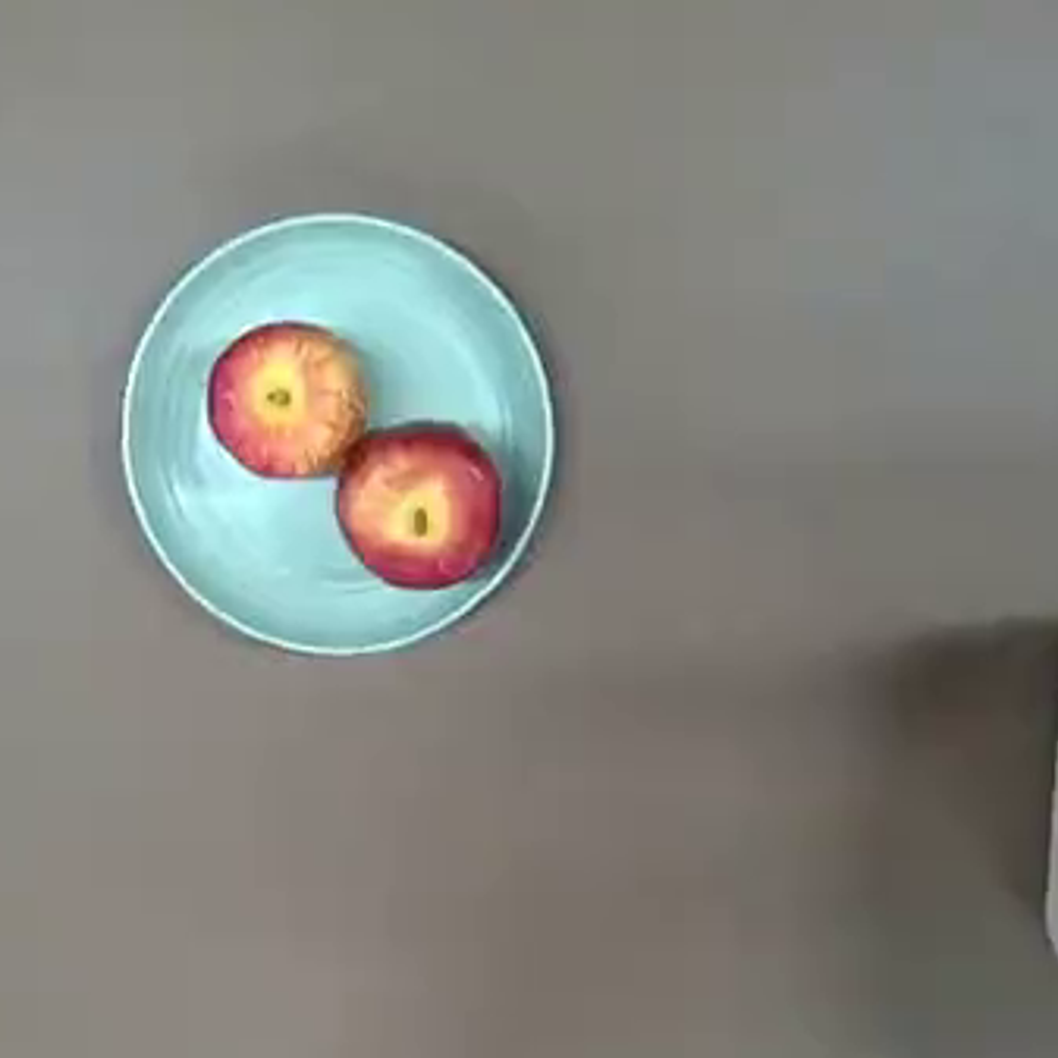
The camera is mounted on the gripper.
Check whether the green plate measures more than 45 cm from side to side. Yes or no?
No.

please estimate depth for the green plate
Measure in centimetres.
58.9 cm.

